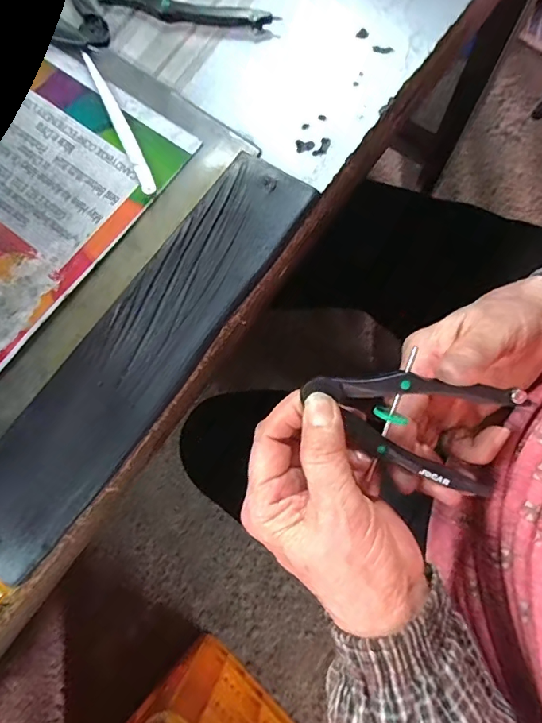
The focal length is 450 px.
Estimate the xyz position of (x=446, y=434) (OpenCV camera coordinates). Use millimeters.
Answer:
(109, 45, 279)

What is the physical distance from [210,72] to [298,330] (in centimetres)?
62.5

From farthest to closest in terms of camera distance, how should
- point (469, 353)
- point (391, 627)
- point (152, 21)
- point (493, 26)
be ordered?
point (493, 26)
point (152, 21)
point (469, 353)
point (391, 627)

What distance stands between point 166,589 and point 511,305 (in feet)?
2.52

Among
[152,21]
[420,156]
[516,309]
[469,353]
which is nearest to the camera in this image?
[469,353]

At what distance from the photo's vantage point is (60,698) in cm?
76.0

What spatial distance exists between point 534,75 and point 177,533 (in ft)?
4.23

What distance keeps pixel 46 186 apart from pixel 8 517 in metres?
0.17

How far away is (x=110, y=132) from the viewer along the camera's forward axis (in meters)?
0.25

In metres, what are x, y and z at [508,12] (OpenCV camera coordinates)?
(0.273, -0.402, 0.514)

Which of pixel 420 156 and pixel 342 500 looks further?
pixel 420 156

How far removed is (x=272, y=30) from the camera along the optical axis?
0.883 feet

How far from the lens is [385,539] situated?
7.87 inches

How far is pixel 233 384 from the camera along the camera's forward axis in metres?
0.87

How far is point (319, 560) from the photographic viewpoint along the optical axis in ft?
0.65

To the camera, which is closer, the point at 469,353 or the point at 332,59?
the point at 469,353

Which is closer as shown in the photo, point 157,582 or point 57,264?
point 57,264

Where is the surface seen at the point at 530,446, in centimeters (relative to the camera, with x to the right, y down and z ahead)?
(15.6, 5.1, 26.9)

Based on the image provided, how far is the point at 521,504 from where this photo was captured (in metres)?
0.26

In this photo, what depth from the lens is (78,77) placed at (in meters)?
0.26

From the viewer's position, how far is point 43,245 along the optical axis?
0.23 metres

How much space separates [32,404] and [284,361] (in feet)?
2.22

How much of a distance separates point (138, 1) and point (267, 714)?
2.925 feet
